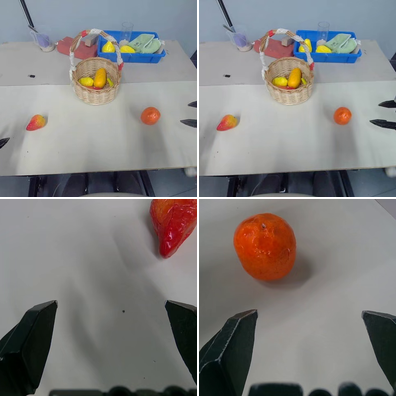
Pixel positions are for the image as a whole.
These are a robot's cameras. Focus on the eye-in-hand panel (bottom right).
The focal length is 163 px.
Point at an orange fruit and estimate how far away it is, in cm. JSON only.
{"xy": [265, 246], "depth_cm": 15.4}
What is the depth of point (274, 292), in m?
0.20
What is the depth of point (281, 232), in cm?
15.8
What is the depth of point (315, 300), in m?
0.20
